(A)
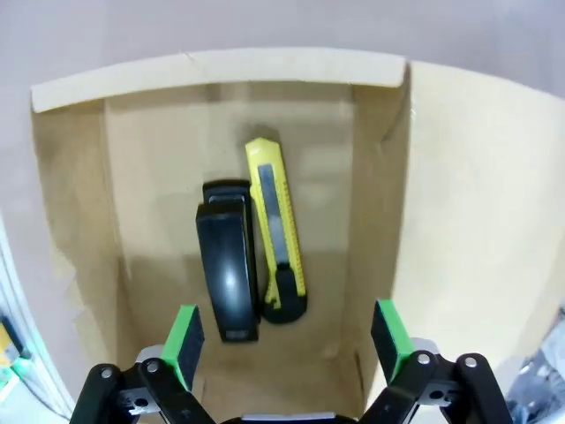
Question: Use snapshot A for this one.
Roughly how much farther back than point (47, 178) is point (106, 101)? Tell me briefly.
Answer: It's 5.9 centimeters deeper.

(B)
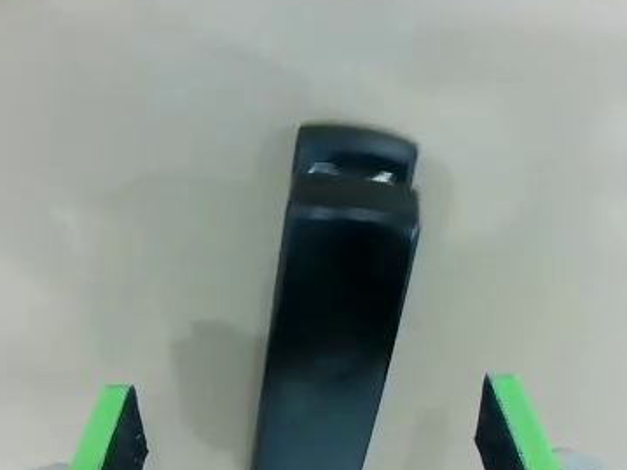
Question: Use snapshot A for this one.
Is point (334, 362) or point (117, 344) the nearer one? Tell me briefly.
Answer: Pretty sure it's point (117, 344).

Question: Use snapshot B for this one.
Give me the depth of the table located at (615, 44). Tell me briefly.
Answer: It's about 15.9 centimeters away.

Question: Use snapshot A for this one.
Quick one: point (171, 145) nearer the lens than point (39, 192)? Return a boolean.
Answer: false

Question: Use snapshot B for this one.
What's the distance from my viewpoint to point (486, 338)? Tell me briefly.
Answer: Its depth is about 18.6 centimeters.

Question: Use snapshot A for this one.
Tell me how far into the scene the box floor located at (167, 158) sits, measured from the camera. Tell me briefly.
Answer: About 21.5 centimeters.

